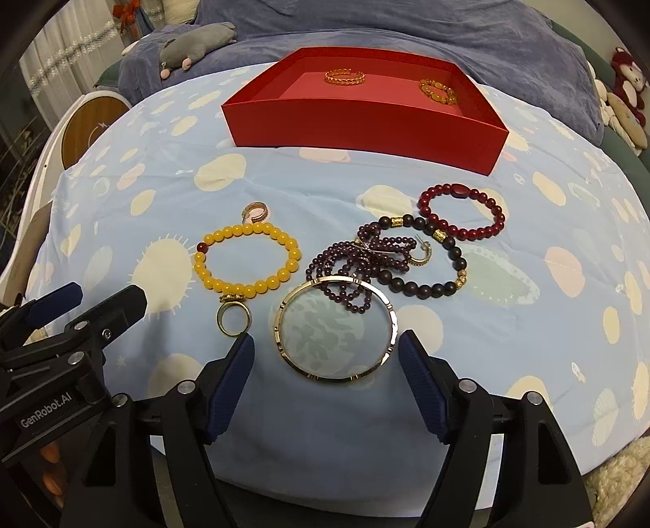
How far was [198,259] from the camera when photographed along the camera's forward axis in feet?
0.494

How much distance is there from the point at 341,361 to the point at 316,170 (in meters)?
0.142

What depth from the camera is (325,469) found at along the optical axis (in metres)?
0.094

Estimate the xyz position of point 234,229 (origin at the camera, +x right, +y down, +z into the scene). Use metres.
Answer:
(-0.062, -0.029, 0.159)

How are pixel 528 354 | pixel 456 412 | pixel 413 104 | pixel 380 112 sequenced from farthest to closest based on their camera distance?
pixel 413 104 → pixel 380 112 → pixel 528 354 → pixel 456 412

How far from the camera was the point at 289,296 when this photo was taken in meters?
0.137

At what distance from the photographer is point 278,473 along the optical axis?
0.307 feet

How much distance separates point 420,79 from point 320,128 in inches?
10.04

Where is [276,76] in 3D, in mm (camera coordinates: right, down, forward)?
(-63, -246, 239)

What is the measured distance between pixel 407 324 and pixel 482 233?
8.5 cm

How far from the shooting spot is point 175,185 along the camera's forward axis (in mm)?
197

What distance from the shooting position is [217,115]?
26.1 centimetres

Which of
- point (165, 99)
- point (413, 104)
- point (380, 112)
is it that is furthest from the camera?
point (165, 99)

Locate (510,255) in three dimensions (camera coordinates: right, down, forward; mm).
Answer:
(127, -13, 140)

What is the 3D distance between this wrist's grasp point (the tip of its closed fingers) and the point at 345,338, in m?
0.010

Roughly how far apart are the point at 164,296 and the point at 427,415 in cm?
16.4

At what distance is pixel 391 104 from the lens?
0.485 feet

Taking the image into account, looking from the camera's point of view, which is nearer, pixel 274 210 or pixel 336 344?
pixel 336 344

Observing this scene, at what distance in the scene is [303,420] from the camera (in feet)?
0.351

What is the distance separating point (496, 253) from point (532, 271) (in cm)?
3.3

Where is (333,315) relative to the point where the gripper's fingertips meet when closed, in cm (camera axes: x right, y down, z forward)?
(0.3, -1.4, 0.3)

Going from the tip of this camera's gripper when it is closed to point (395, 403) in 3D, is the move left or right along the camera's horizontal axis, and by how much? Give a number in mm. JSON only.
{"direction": "right", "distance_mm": 32}

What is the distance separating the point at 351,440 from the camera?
101 millimetres

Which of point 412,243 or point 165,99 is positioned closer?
point 412,243

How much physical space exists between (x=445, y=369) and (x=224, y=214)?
170mm

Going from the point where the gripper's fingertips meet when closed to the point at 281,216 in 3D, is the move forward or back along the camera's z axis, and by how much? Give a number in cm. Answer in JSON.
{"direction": "forward", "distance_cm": 3.7}
